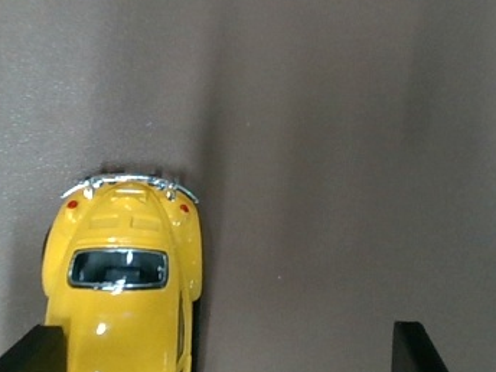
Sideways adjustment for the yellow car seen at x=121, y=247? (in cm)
2.8 cm left
